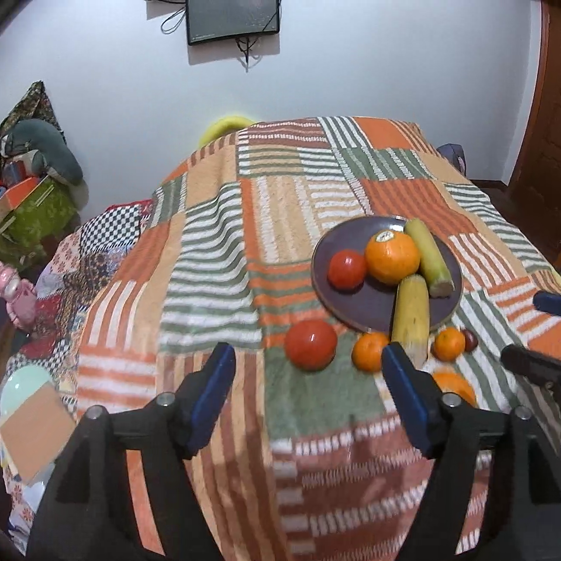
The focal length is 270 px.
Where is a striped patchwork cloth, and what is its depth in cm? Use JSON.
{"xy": [310, 468], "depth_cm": 17.5}
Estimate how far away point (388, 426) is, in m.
0.20
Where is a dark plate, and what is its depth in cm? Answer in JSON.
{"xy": [367, 308], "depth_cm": 29.7}
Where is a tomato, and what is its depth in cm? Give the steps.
Position in the image: (310, 339)
Edges: (284, 345), (336, 345)
Size in pixels = 336 − 284 = 52 px
Actual size ≈ 4.9 cm
Distance from the camera = focal length × actual size / size in pixels = 270 × 4.9 / 52 = 25.4 cm
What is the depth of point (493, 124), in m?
1.36
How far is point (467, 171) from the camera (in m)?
1.65
